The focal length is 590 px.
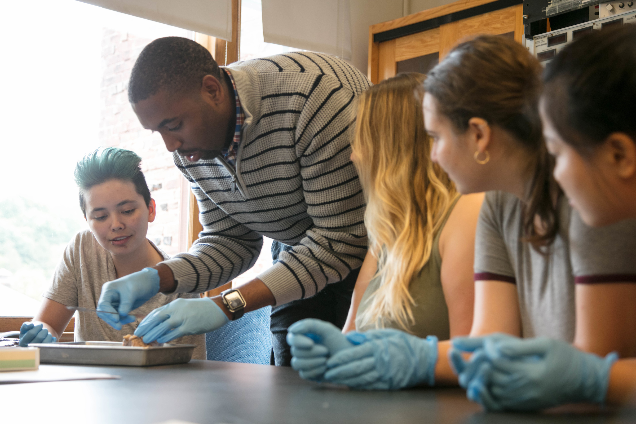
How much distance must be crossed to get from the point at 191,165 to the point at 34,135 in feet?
3.77

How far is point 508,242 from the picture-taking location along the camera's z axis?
2.90 ft

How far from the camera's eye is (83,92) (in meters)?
2.59

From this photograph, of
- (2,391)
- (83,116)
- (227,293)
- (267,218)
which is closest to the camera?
(2,391)

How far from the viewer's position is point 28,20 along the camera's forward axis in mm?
2473

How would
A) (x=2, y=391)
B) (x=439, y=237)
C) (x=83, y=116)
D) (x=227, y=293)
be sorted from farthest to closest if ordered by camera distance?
1. (x=83, y=116)
2. (x=227, y=293)
3. (x=439, y=237)
4. (x=2, y=391)

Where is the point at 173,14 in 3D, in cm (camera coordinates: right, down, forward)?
(-64, -87, 260)

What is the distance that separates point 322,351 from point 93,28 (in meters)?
2.31

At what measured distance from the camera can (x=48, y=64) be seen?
250cm

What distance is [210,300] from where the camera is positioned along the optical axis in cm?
129

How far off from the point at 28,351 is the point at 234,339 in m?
0.78

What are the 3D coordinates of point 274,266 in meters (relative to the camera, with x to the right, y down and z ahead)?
(-0.11, 0.13, 1.43)

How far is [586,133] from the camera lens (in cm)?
64

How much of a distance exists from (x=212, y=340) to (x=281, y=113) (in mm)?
784

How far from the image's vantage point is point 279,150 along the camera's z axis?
149 centimetres

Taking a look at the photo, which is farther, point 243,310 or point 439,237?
point 243,310

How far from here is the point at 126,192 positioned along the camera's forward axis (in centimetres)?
186

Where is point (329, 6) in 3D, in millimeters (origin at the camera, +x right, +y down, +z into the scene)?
(63, -1142, 3266)

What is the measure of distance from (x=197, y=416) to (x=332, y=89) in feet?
3.27

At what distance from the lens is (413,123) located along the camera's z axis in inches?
49.0

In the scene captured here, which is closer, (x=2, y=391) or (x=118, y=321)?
(x=2, y=391)

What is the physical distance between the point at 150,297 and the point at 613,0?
6.27ft

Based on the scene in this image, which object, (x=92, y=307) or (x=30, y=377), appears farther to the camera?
(x=92, y=307)
